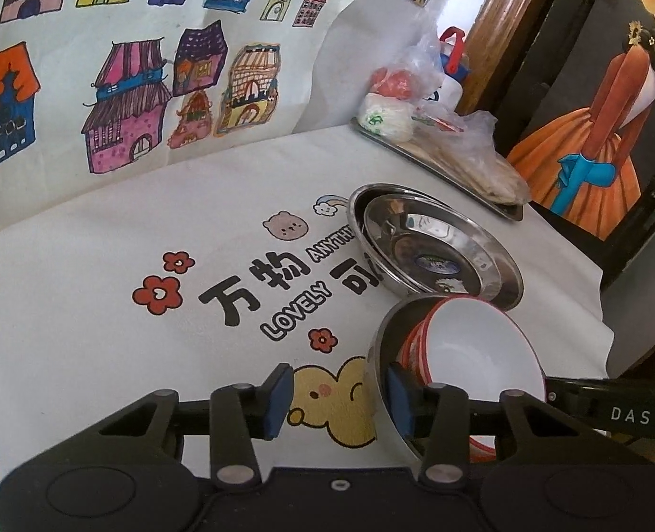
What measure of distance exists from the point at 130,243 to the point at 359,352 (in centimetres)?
17.3

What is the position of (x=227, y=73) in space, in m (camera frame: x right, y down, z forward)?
(-0.095, -0.184, 0.293)

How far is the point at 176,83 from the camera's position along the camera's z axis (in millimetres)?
251

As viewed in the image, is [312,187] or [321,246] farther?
[312,187]

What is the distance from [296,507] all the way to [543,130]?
1.025 metres

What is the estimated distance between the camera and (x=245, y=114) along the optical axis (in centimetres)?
34.5

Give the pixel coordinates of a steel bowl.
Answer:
(386, 339)

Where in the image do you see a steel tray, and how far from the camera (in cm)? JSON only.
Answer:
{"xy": [453, 174], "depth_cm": 48.9}

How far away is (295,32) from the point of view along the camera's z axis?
1.064ft

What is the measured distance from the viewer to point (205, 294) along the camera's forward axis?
214 millimetres

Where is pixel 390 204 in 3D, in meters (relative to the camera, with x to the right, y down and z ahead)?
(0.060, -0.058, 0.330)

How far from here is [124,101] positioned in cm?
22.2

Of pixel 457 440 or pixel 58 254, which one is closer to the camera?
pixel 457 440

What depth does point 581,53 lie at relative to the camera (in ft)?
2.018

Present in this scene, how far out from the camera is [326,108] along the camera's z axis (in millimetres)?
476

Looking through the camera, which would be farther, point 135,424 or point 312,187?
point 312,187

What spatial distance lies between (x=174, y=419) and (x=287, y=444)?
0.100 metres

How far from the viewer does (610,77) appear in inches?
25.10

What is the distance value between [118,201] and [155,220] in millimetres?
40
